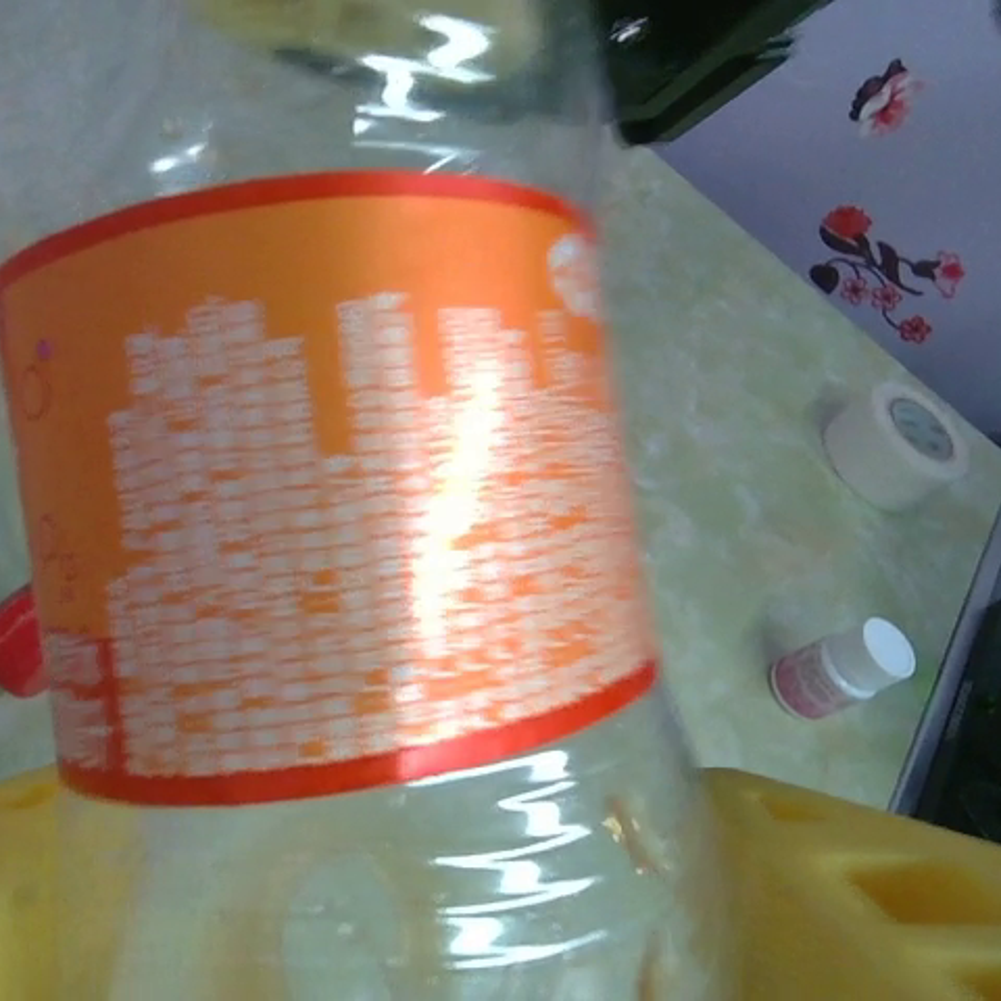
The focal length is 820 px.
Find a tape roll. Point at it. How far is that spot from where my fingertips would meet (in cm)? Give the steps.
Where the fingertips would meet: pixel (405, 756), depth ≈ 9.5 cm
Tape roll: pixel (895, 438), depth ≈ 43.6 cm
Forward = object depth - fingertip depth = 43.6 - 9.5 = 34.1 cm
Right of the fingertips ≈ 26.7 cm
Down from the fingertips ≈ -6.2 cm
Straight-line distance = √(forward² + right² + down²) = √(34.1² + 26.7² + (-6.2)²) = 43.8 cm
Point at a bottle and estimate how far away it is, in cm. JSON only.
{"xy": [336, 480], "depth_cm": 6.1}
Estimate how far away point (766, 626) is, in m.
0.38
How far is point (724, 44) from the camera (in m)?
0.11
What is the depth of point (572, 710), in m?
0.07
